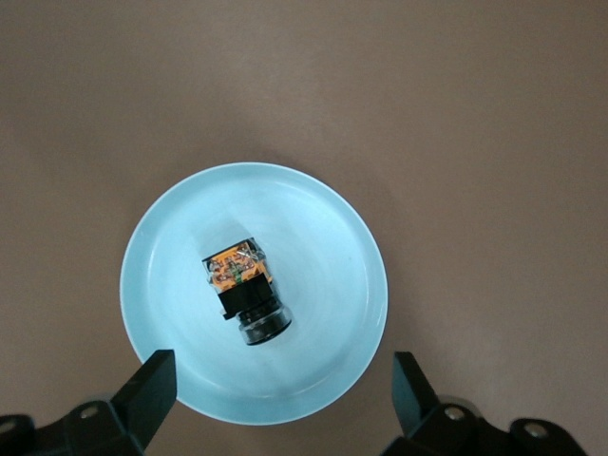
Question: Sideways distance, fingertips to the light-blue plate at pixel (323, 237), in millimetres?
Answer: Right by 22 mm

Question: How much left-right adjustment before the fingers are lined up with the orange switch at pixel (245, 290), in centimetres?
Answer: Left by 3.0 cm

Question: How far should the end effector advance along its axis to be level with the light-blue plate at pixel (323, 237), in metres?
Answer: 0.105 m

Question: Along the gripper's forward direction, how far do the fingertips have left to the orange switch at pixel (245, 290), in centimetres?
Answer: 8.0 cm

